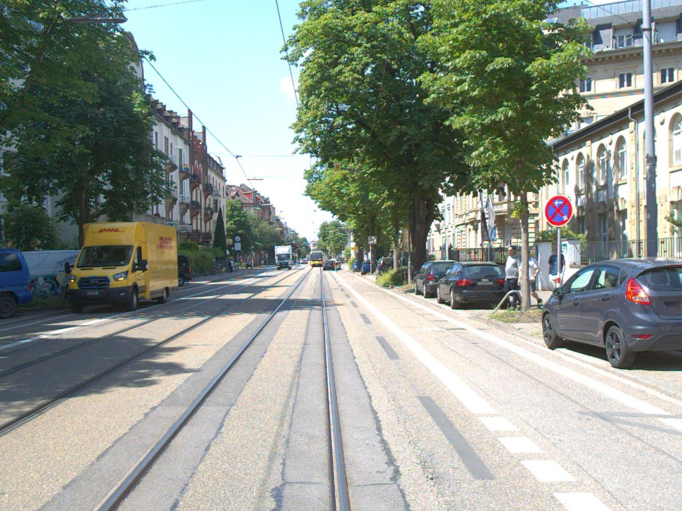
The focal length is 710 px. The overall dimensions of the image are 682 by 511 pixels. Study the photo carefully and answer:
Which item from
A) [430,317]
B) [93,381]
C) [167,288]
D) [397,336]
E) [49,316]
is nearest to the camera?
[93,381]

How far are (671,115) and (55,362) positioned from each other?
91.3 feet

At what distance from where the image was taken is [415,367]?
9904 mm

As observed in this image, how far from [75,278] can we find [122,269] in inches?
57.1

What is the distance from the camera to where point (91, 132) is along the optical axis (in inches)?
1234

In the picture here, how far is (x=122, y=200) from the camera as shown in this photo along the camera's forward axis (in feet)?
121

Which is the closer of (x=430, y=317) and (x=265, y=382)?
(x=265, y=382)

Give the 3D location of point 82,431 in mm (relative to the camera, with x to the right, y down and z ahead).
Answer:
(-2318, 1507, 6370)

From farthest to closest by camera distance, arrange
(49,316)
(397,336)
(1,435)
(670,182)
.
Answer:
(670,182), (49,316), (397,336), (1,435)

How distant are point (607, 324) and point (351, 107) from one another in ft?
101

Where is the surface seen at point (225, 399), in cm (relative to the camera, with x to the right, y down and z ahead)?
(-128, 152, 788)

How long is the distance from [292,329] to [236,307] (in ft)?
25.3

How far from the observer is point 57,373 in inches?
383

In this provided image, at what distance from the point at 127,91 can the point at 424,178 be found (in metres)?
15.1

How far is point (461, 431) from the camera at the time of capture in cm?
613

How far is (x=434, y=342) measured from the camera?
42.5 ft

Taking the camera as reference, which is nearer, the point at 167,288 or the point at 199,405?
the point at 199,405

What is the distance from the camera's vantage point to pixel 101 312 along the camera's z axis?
2207 cm

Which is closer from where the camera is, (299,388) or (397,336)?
(299,388)

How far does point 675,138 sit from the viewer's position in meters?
30.6

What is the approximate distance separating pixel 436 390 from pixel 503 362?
8.79 feet

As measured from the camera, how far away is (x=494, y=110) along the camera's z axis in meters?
16.3

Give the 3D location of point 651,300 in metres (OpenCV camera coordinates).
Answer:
(4.15, 0.57, 9.52)
